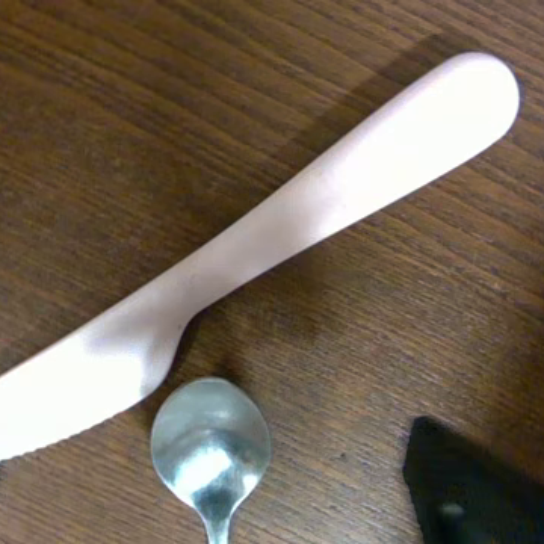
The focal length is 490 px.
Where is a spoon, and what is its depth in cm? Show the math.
Position in the image: (209, 432)
Opposite edges: (172, 393), (248, 495)
Apparent size = √((248 − 172)² + (495 − 393)²) = 127 px
Actual size ≈ 2.8 cm
Distance from the camera = focal length × actual size ÷ apparent size = 490 × 2.8 ÷ 127 = 10.8 cm
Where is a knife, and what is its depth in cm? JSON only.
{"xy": [445, 120], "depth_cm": 11.7}
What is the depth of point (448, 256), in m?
0.122
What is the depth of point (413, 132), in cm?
11.8
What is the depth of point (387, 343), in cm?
12.2
